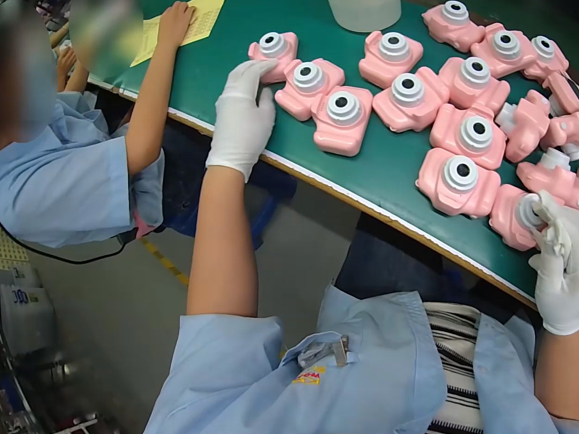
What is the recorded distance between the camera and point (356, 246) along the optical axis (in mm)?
497

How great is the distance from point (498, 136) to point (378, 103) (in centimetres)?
13.8

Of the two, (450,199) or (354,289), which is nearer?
(450,199)

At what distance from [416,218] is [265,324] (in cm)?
20.0

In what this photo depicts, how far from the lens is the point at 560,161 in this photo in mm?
176

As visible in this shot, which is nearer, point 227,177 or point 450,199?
point 450,199

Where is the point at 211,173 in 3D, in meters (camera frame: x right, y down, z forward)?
(-0.092, -0.051, 0.320)

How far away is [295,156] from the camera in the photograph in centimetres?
33.5

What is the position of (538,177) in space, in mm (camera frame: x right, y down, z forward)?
(229, -43, 186)

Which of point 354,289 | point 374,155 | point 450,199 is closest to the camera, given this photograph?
point 450,199

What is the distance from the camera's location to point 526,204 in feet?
0.624

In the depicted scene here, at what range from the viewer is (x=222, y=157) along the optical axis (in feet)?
1.026

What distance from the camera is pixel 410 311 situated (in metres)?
0.289

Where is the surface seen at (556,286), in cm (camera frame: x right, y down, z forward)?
(21.1, 5.4, 14.5)

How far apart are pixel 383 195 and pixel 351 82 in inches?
5.77

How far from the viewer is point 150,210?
2.036 feet

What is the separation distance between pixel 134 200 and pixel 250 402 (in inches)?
21.32

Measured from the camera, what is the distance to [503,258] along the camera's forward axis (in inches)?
9.13

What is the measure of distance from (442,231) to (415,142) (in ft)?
0.336

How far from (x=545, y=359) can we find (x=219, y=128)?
0.469 metres

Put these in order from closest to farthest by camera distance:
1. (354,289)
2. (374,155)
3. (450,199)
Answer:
(450,199) → (374,155) → (354,289)

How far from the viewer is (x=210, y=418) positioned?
14.9 cm
